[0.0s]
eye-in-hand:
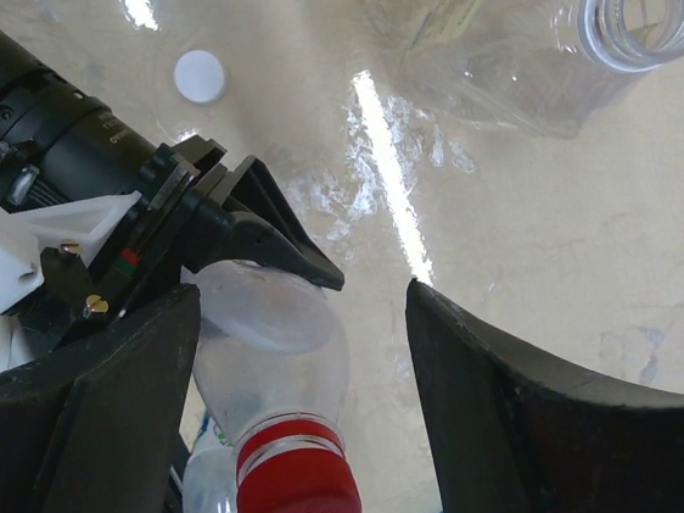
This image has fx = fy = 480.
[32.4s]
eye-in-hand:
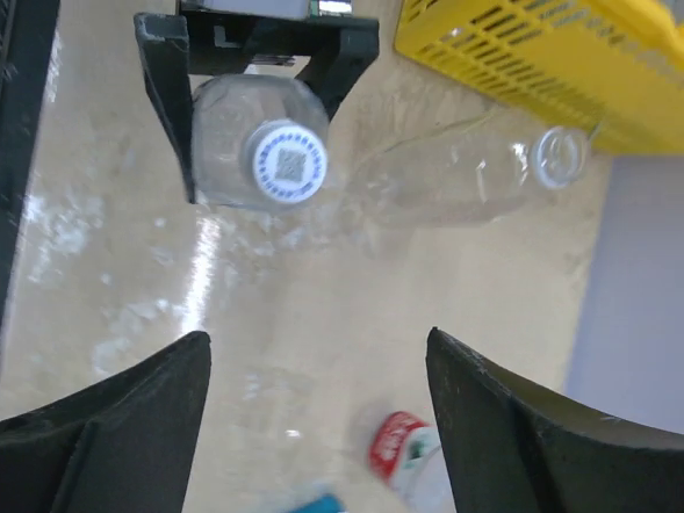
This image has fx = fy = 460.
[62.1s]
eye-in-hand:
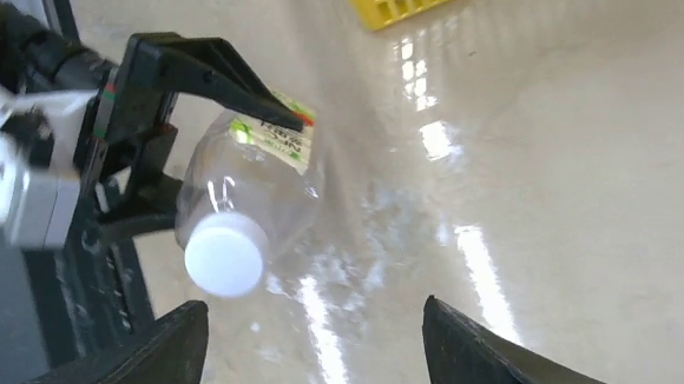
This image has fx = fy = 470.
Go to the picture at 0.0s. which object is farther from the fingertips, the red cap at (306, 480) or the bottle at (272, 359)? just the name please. The red cap
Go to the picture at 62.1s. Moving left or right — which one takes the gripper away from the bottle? Right
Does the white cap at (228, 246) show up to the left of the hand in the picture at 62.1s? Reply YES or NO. YES
